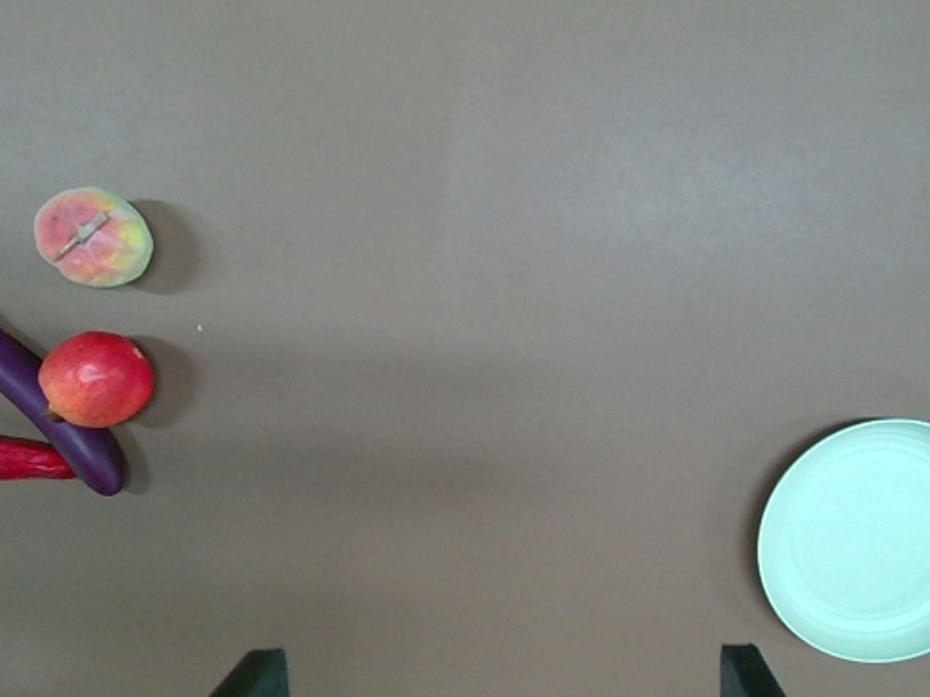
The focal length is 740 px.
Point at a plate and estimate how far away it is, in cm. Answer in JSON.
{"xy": [887, 527], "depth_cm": 65.7}
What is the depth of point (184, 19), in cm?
59.1
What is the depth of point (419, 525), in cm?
66.6
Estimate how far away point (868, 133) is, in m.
0.60
